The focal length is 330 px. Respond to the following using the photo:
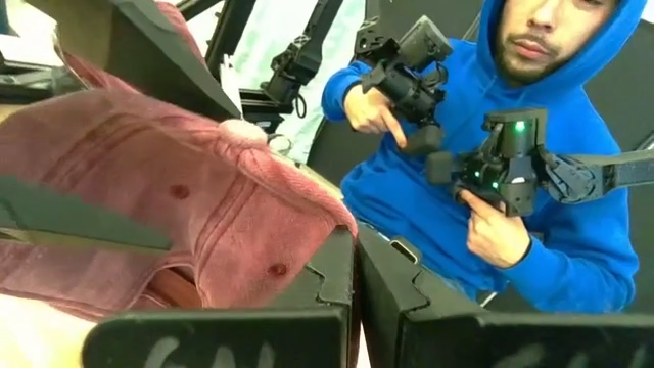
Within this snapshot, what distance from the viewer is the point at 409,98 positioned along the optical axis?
0.58 m

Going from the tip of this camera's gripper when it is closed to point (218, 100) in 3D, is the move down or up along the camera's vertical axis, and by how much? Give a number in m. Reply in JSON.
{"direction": "up", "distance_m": 0.052}

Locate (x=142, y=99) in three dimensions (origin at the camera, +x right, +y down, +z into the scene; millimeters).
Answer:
(-70, -33, 123)

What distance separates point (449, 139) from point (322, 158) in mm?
2004

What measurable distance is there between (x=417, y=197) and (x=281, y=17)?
7.206ft

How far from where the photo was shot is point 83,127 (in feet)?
0.39

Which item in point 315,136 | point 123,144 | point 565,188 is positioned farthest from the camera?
point 315,136

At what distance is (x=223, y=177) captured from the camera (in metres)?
0.12

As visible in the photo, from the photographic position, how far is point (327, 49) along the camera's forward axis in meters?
2.31

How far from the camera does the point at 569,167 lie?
0.47 metres

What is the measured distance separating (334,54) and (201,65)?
2350 millimetres

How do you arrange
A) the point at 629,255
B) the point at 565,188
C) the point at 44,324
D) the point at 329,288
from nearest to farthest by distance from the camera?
the point at 329,288
the point at 44,324
the point at 565,188
the point at 629,255

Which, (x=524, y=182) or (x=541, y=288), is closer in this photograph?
(x=524, y=182)

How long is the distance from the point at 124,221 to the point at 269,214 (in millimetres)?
46

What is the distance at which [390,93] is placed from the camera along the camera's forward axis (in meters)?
0.58

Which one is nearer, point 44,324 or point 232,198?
point 232,198

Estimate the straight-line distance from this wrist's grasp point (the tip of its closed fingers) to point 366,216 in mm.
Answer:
620

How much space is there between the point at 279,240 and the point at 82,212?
0.06 m

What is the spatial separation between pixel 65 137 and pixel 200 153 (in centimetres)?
4.7

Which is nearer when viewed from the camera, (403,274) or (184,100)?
(403,274)

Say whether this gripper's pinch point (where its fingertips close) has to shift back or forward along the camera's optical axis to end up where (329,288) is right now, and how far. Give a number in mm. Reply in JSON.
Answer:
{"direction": "back", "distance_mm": 44}

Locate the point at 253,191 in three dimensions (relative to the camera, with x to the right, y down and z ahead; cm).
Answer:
(-2.8, 0.2, 12.4)

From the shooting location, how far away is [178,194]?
0.13 metres

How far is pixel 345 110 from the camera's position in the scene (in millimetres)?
683

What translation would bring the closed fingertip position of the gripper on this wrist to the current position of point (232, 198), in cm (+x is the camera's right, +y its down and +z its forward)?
(-4.7, -1.4, 1.7)

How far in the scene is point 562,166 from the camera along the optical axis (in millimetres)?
467

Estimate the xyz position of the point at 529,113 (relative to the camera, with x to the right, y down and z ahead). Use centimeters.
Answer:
(28.5, -10.4, 46.7)
